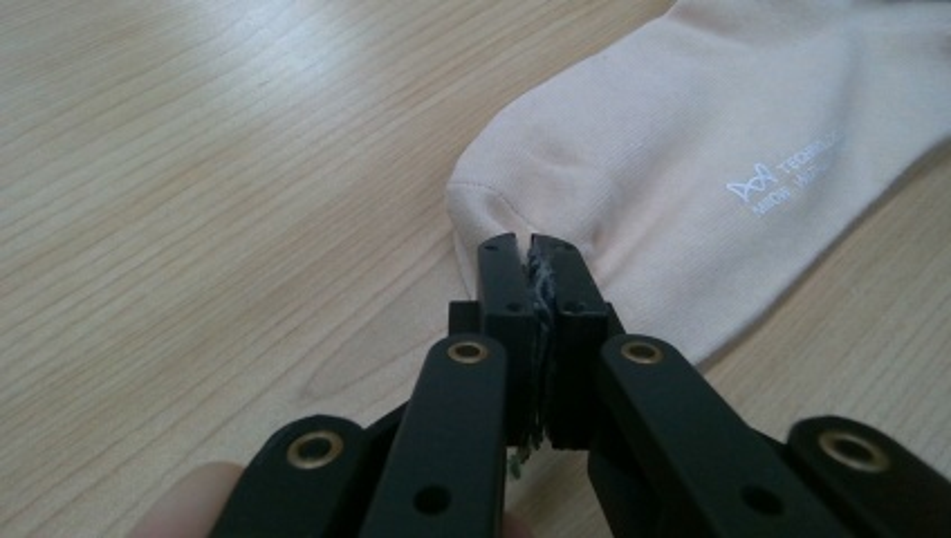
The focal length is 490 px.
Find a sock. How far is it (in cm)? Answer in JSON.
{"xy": [698, 155], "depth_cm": 13.1}
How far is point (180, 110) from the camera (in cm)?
14.7
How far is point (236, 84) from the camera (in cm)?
15.1
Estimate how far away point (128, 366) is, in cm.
10.9
